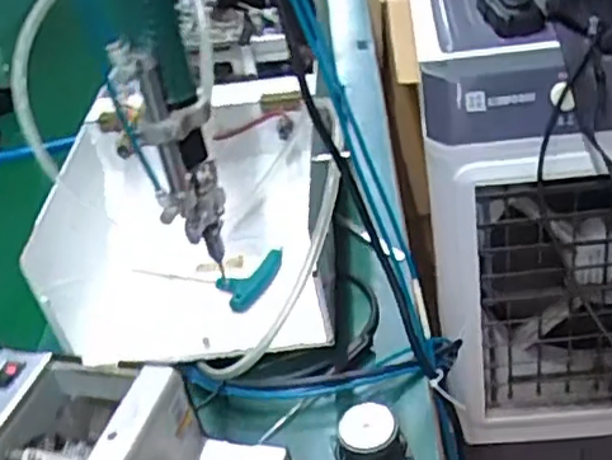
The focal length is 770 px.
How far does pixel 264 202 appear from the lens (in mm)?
723

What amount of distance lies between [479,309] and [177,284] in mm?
357

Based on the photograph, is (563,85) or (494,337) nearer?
(563,85)

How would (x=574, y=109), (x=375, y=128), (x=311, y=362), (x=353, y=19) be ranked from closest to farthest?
(x=311, y=362) → (x=574, y=109) → (x=375, y=128) → (x=353, y=19)

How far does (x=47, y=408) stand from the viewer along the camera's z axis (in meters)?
0.487

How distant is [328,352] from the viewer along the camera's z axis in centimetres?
62.8

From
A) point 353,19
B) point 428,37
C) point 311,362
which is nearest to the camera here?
point 311,362

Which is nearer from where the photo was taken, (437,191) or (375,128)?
(437,191)

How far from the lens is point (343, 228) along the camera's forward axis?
78.5 cm

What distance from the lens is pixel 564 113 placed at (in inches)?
28.10

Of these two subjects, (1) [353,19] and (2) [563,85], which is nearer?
(2) [563,85]

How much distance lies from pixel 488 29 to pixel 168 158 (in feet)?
1.446

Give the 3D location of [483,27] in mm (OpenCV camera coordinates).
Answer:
(186, -212, 807)

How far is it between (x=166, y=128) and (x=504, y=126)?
0.376 metres

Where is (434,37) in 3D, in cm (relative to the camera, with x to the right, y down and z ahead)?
(13.3, -19.8, 79.9)

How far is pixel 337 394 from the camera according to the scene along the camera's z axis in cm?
60.4

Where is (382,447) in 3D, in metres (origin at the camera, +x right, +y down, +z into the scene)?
(0.054, 0.153, 0.535)

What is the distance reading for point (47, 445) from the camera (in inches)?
19.38

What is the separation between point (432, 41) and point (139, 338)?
16.50 inches

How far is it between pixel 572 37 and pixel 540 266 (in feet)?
0.794

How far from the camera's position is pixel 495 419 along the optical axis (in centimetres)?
96.0

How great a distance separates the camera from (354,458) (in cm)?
53.8

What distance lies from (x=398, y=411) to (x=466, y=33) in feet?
1.290
